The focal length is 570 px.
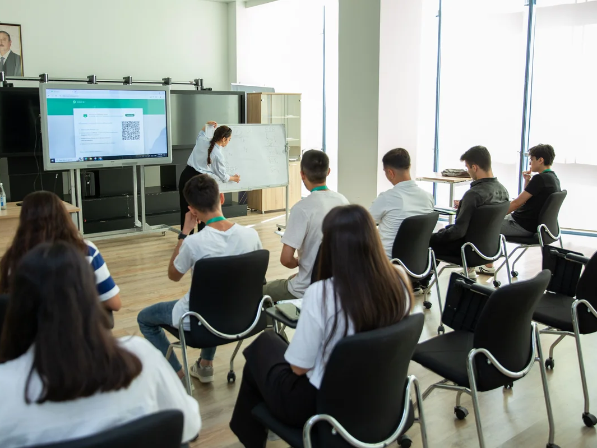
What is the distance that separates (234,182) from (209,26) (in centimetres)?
397

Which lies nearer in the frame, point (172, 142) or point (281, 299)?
point (281, 299)

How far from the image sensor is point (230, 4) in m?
9.80

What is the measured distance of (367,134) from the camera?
7173mm

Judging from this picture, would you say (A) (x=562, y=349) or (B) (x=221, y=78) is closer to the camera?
(A) (x=562, y=349)

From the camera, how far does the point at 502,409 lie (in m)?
3.01

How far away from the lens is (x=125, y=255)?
20.5 ft

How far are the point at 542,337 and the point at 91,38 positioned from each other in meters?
7.32

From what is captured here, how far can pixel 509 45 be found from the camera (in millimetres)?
7661

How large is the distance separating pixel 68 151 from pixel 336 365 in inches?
218

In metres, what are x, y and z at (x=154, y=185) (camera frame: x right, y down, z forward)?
(-2.27, -0.61, 9.01)

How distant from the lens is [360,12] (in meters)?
6.98

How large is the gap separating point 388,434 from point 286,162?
233 inches

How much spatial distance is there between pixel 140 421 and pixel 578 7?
7464 mm

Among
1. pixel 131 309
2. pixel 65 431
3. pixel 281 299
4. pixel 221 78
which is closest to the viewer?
pixel 65 431

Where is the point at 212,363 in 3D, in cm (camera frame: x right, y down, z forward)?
(-51, 83, 340)

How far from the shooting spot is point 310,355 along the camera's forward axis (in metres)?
1.90

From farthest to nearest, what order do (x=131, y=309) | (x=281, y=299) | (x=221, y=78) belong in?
(x=221, y=78), (x=131, y=309), (x=281, y=299)

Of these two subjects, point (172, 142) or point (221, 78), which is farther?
point (221, 78)

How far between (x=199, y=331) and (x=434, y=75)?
23.0 feet

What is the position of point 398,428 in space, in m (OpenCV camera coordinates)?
(0.34, 0.69, 1.95)

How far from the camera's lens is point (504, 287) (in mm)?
2170

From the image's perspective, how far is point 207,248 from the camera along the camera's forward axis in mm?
2868
